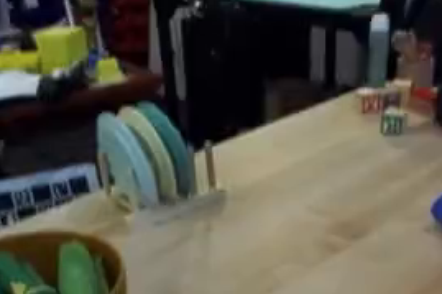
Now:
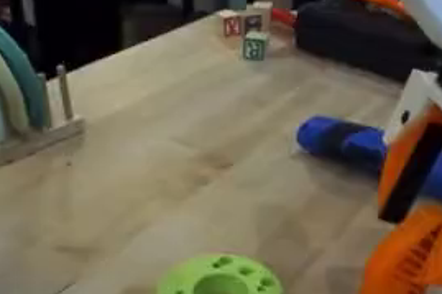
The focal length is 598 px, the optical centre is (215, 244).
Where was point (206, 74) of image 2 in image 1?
[342, 148]
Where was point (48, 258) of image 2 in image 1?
out of view
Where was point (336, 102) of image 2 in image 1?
out of view
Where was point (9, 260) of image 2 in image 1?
out of view
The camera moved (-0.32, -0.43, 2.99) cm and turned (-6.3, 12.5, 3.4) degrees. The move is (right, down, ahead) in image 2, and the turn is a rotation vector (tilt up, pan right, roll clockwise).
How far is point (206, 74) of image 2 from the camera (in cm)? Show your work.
Same point in image 1: (342, 148)
Lens distortion: small
Without the rotation = (342, 148) rotated by (6.3, -12.5, -3.4) degrees = (203, 78)
Disparity in y = 78 − 74 = 4 px, too small to triangulate
Estimated depth ≈ 78.9 cm
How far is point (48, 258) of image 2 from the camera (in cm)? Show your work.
Same point in image 1: out of view, so can't triangulate
Estimated depth ≈ 47.1 cm
